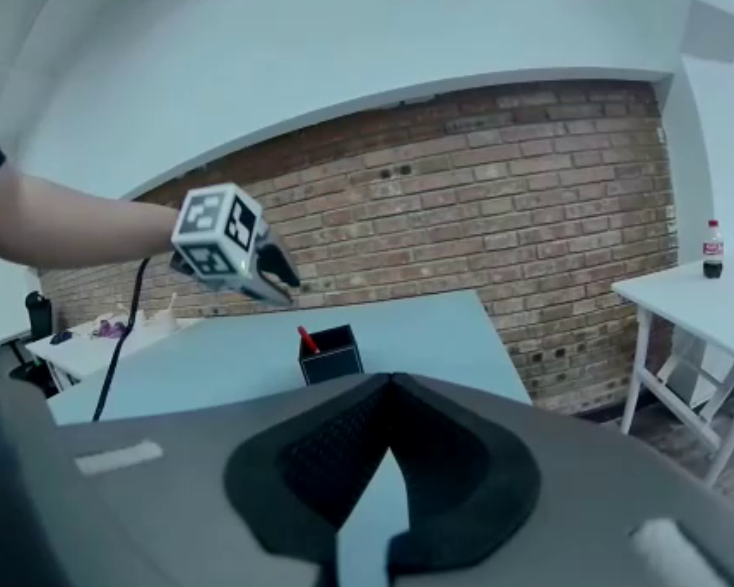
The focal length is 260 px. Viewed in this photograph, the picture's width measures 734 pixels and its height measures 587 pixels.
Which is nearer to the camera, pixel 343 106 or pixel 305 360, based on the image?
pixel 305 360

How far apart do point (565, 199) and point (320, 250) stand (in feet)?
2.773

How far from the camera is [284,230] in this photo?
910 millimetres

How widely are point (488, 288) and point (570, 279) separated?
29.2cm

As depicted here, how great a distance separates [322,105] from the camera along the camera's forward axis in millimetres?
632

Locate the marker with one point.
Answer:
(305, 337)

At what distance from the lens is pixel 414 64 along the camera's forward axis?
536 mm

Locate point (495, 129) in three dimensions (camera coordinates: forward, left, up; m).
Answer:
(0.642, -0.397, 0.503)

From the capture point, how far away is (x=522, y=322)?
2.638 feet

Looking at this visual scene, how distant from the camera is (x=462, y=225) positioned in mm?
760

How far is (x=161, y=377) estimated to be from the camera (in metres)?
0.591

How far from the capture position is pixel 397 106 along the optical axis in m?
0.692

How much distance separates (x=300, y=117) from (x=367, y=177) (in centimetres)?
28.4

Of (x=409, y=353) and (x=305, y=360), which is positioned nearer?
(x=305, y=360)

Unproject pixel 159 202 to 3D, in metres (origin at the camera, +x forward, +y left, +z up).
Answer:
(1.038, 1.016, 0.398)

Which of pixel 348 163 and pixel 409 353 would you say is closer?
pixel 409 353

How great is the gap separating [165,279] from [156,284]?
94 mm

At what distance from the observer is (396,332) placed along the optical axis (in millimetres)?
632

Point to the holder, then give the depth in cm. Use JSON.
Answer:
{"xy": [334, 358], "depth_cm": 36.3}
